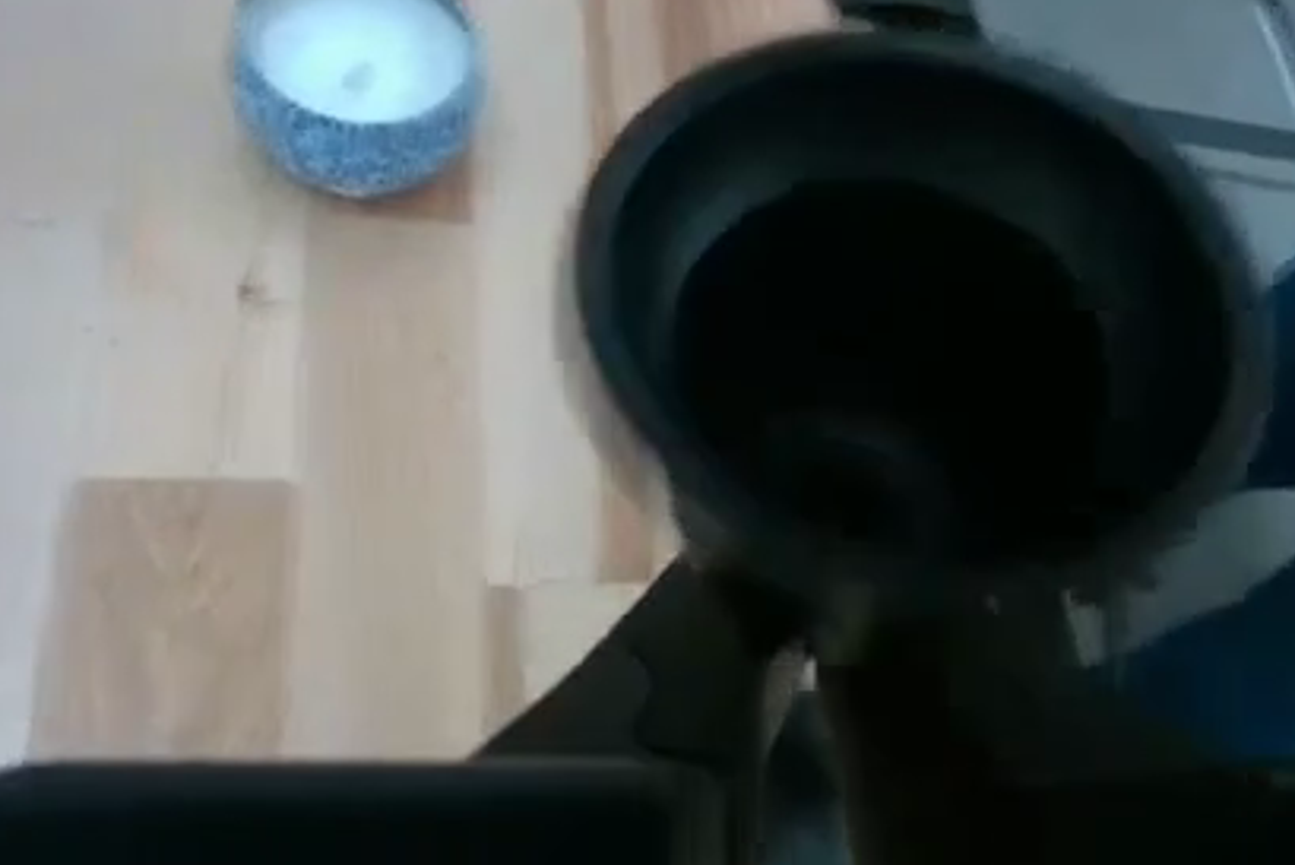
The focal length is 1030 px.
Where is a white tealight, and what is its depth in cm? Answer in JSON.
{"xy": [362, 45], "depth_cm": 27.4}
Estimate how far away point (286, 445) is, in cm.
25.2
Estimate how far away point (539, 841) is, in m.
0.035
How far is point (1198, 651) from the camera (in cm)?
84.4
